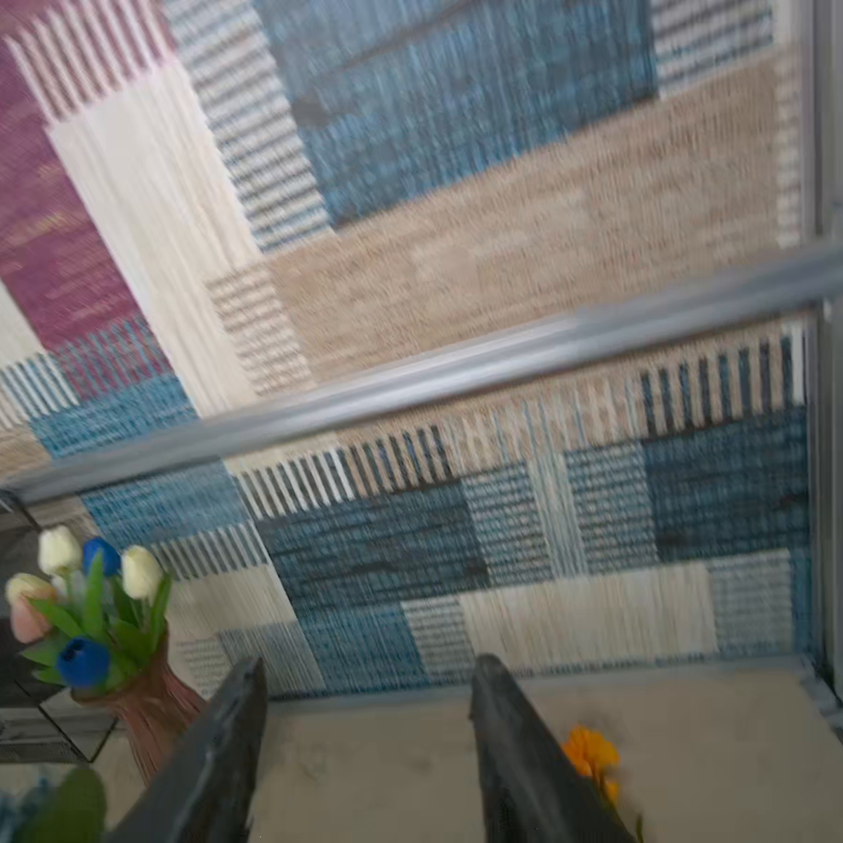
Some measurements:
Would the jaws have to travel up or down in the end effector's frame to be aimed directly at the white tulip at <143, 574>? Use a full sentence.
To aim directly at the white tulip at <143, 574>, the end effector must shift, in its own frame, down.
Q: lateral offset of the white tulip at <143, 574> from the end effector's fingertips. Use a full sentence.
In the left-right direction, the white tulip at <143, 574> is displaced from the claw by 20.2 centimetres to the left.
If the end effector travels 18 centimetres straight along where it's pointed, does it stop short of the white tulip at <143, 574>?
yes
